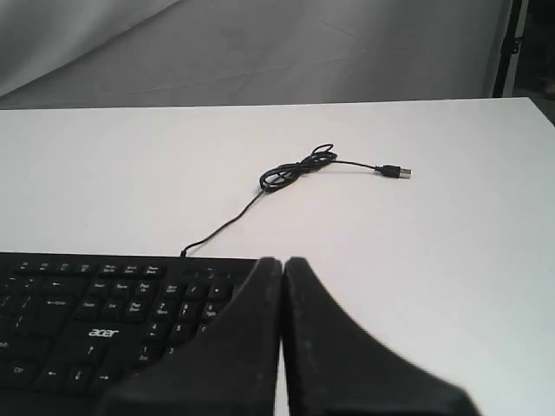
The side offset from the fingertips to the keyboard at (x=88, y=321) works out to 0.147 meters to the left.
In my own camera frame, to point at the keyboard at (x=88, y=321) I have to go down.
